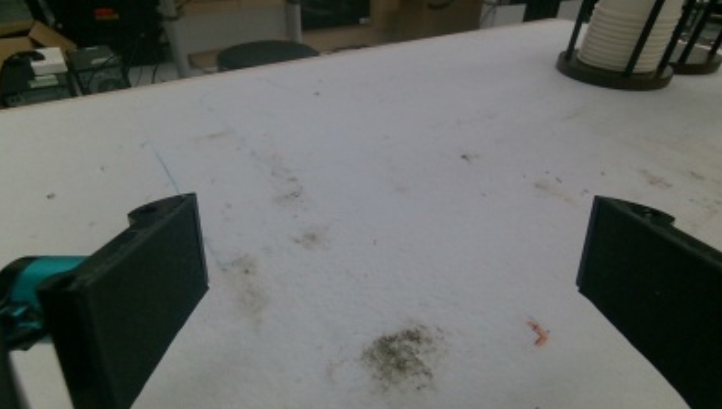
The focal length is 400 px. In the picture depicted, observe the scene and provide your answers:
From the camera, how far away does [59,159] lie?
25.3 cm

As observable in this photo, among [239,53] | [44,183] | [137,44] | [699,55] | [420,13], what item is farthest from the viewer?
[420,13]

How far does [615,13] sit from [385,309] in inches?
15.00

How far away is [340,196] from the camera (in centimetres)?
22.6

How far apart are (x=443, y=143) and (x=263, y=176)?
0.419ft

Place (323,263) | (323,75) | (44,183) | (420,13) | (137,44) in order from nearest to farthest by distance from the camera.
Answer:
(323,263)
(44,183)
(323,75)
(137,44)
(420,13)

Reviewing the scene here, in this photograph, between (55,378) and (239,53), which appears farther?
(239,53)

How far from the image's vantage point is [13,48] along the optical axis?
180.4 cm

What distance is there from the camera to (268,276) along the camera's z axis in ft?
0.58

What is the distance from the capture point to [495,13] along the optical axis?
2.13 metres

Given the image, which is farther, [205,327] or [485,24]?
[485,24]

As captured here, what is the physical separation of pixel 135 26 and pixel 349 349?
2.44m

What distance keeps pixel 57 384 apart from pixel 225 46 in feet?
6.18

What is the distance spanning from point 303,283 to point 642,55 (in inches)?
15.58

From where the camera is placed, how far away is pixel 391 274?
0.18m

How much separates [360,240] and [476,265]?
57mm

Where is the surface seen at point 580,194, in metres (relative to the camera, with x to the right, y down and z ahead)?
(0.130, -0.006, 0.234)

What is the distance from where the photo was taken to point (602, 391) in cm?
13.6

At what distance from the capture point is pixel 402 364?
142 mm

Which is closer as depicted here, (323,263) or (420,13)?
(323,263)

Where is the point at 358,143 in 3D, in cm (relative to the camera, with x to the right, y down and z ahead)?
(-0.2, -4.3, 27.9)

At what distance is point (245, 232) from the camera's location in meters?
0.20

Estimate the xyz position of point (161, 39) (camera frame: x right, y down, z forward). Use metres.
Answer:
(-1.066, -0.881, 2.084)
